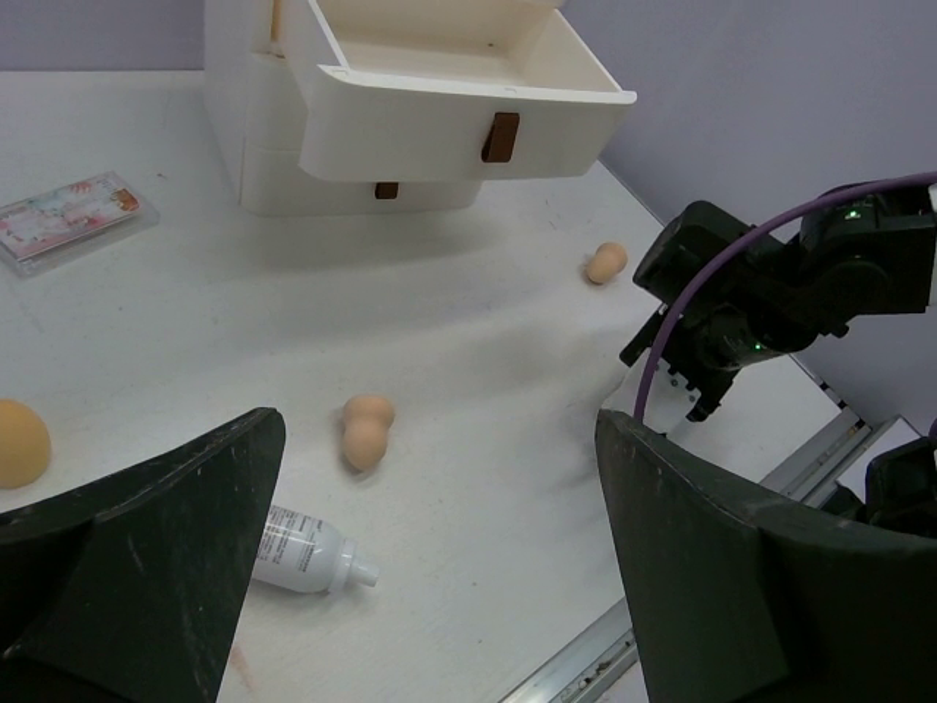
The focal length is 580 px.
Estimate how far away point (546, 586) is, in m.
0.430
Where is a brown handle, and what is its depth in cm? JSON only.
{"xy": [499, 145], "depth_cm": 41.5}
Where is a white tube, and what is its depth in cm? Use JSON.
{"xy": [303, 555], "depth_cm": 34.4}
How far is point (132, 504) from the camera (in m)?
0.084
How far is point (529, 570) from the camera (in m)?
0.432
